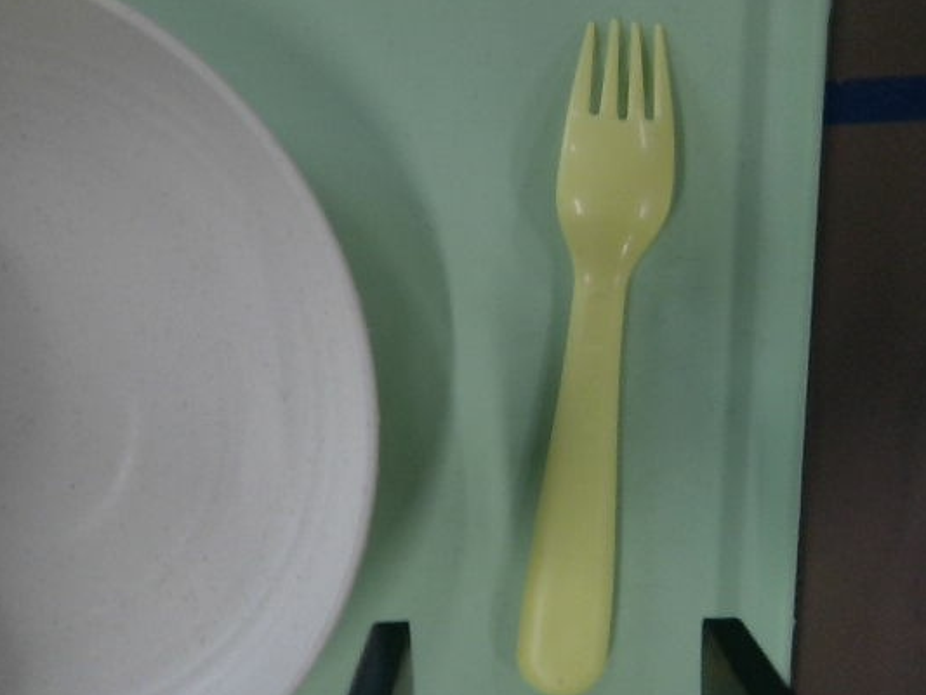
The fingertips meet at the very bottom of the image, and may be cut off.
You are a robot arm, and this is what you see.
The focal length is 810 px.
What's the left-right and up-down distance between where the gripper is pointing and the fork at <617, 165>?
=> I'd say 0.015 m right and 0.101 m up.
how far to the plate at <157, 388> from gripper tips in each direction
=> Travel 0.094 m left, 0.050 m up and 0.038 m forward.
how far do the fingers have to go forward to get to the fork
=> I'd say 0.031 m.
